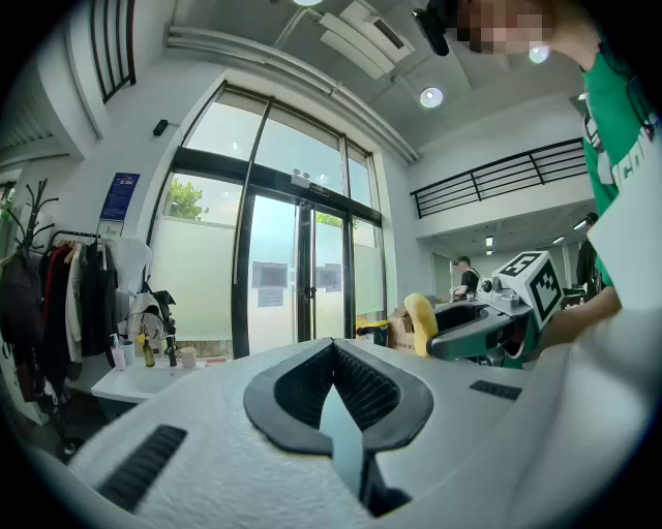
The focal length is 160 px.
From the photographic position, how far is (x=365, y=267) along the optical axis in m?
2.728

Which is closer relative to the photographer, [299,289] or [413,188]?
[299,289]

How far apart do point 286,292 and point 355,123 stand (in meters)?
3.822

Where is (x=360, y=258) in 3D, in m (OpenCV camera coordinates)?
(0.509, -0.062, 2.678)

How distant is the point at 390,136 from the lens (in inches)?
124.60

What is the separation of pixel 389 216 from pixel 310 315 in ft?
7.960

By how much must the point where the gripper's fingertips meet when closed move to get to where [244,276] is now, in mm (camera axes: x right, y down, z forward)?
(-939, 98, 1444)

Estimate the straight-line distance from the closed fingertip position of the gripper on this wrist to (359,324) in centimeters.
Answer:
255.3

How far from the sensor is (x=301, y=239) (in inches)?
80.13

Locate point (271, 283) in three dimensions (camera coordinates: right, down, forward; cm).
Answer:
(-69.9, 25.0, 175.6)

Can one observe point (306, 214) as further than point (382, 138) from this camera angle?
No

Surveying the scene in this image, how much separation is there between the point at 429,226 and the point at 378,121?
2.776m

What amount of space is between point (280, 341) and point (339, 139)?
4.022 metres

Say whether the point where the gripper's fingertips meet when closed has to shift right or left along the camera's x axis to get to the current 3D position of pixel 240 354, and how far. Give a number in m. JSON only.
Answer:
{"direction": "left", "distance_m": 0.965}

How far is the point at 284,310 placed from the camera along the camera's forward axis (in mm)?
1809

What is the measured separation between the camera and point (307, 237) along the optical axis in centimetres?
209.8

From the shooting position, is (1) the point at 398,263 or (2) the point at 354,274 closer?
(2) the point at 354,274

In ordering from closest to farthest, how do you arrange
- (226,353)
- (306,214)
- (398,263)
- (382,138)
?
(226,353), (306,214), (398,263), (382,138)

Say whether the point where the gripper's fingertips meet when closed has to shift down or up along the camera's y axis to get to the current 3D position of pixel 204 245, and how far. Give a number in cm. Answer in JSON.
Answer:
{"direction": "up", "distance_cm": 23.4}

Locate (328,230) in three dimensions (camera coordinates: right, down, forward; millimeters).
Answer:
(-42, -484, 2362)

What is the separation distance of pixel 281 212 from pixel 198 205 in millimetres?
1020

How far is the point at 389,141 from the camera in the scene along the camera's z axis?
10.825 feet

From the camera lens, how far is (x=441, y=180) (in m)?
3.231

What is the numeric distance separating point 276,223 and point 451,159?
176.20 inches

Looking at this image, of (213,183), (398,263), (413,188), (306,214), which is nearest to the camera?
(213,183)

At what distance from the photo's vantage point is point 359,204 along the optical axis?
2774 mm

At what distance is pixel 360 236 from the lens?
2833 mm
